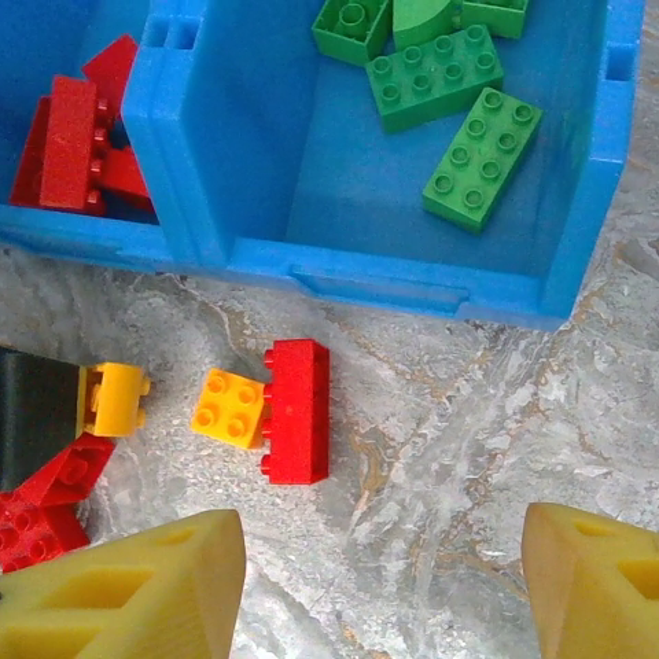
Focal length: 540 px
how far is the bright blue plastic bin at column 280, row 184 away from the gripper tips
roughly 20.8 centimeters
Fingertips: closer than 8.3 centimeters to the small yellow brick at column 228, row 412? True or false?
False
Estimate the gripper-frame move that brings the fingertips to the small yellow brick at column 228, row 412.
Left by 7.1 centimeters, down by 7.1 centimeters, forward by 14.2 centimeters
